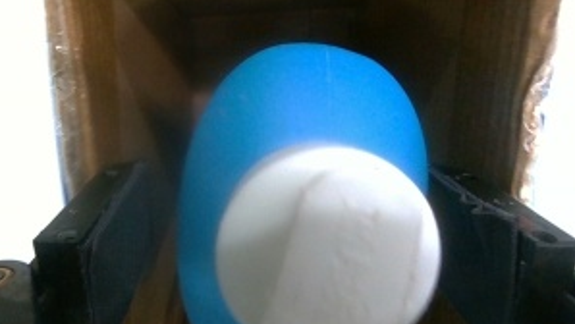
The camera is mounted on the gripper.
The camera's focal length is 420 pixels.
Seen from the camera, the point at (101, 68) lies at a depth of 93 millimetres.
Seen from the camera, the point at (242, 6) lies at a depth of 198 millimetres.
Seen from the camera, the point at (72, 24) lies at a depth of 78 millimetres.
Seen from the camera, the point at (33, 215) lies at a depth of 249 millimetres.
Seen from the camera, the point at (421, 54) lies at a depth of 135 millimetres.
